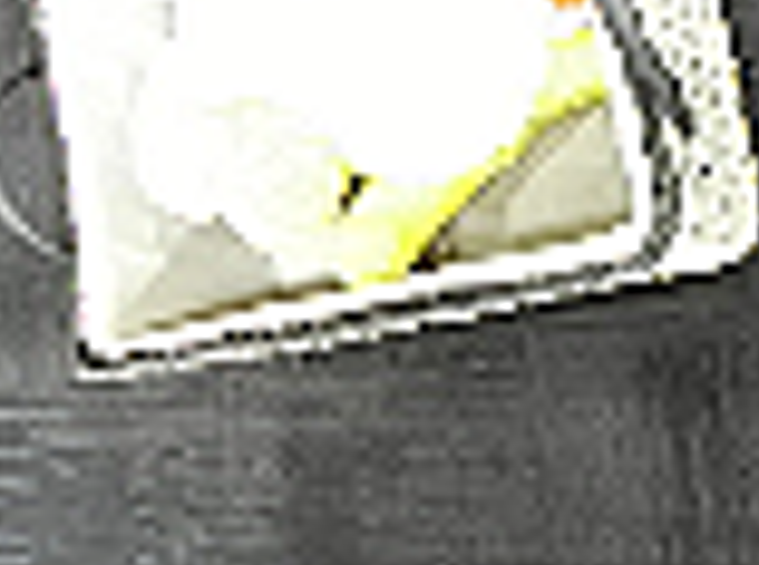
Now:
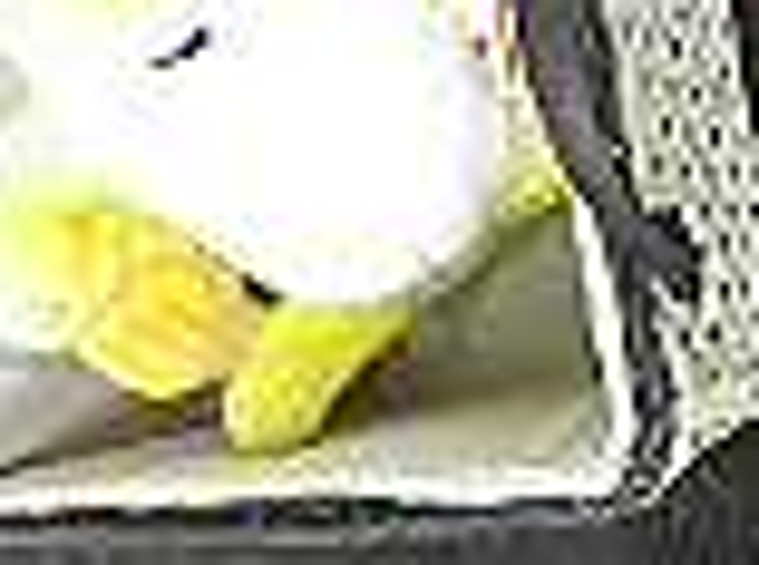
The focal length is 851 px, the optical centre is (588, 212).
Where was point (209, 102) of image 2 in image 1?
[341, 9]
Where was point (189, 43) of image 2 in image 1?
out of view
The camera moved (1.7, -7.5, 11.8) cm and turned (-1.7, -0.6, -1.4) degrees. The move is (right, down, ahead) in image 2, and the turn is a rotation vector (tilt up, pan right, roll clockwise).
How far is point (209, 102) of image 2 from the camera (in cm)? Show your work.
Match in image 1: (341, 9)
Lens distortion: small
Without the rotation = (341, 9) rotated by (1.7, 0.6, 1.4) degrees = (354, -23)
Disparity in x = 354 − 209 = 145 px
Pixels from centre = 354 − 588 = -234 px
Depth = (focal length × move right − pixels from centre × move ahead) / disparity = (851 × 1.7 − (-234) × 11.8) / 145 = (1446.7 − (-2761.2)) / 145 = 4207.9 / 145 = 29.0 cm
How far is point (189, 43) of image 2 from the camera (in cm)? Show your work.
Match in image 1: out of view, so can't triangulate
Depth by eye ≈ 28.9 cm
